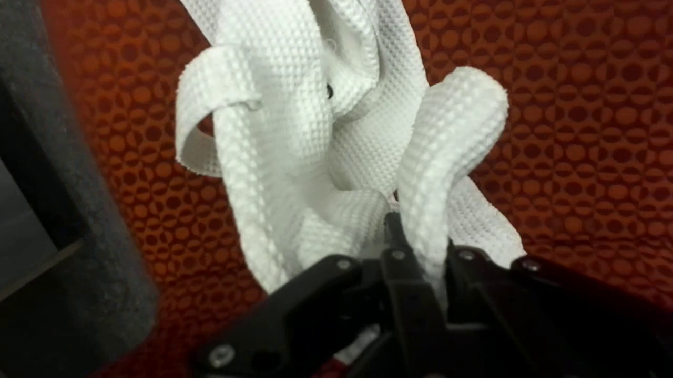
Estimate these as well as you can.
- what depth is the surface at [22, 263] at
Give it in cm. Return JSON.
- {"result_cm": 78}
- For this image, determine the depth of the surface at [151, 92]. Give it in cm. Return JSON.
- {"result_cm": 29}
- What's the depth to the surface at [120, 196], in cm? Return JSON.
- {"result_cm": 33}
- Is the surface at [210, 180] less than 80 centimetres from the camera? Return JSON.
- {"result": true}
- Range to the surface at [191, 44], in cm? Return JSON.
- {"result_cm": 28}
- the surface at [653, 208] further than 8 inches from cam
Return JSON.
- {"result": true}
